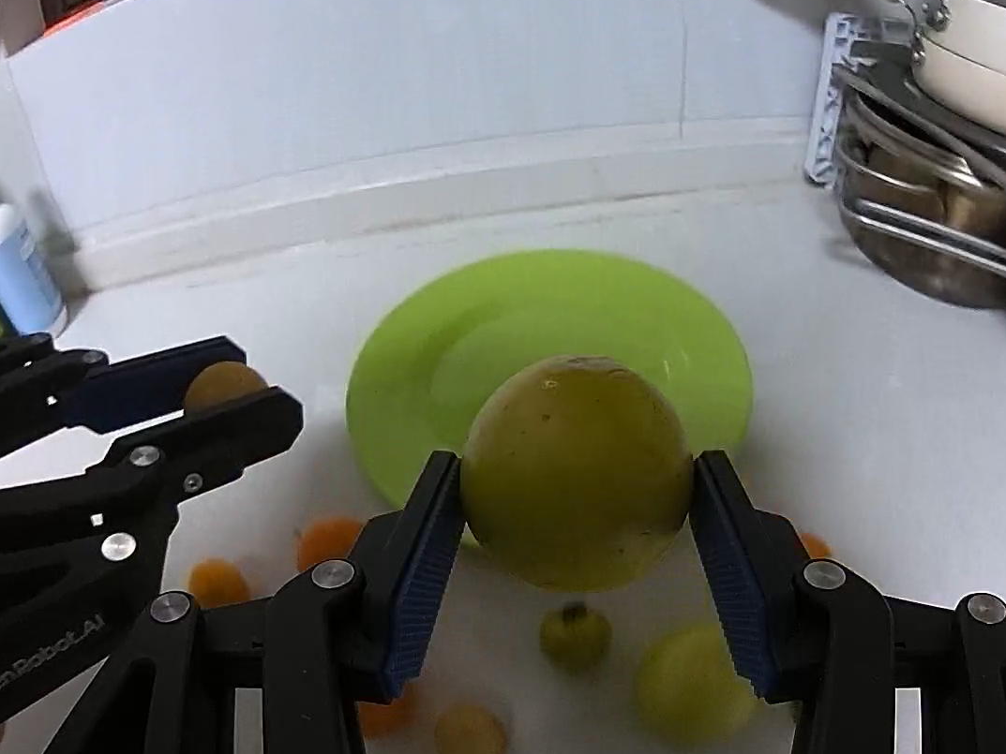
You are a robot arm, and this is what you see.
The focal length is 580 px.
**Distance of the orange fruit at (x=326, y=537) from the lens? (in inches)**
About 9 in from the camera.

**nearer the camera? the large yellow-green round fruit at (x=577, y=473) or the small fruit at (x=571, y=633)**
The large yellow-green round fruit is nearer the lens.

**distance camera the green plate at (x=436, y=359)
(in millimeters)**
Close to 342 mm.

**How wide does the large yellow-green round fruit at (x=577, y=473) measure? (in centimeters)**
Around 4 cm, I'd say.

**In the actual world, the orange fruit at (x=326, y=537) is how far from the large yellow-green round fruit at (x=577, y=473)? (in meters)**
approx 0.17 m

